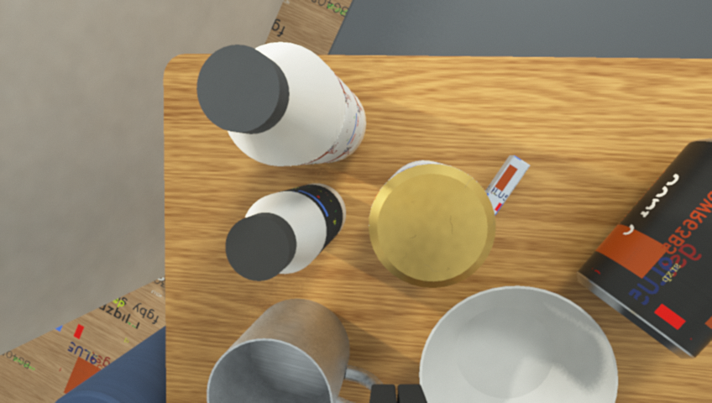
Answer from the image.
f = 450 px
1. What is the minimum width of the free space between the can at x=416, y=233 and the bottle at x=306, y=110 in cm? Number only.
3
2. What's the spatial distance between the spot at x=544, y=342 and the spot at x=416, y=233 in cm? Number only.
18
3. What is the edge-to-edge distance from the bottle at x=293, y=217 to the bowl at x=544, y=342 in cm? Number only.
8
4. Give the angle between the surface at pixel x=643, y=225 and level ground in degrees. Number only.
70
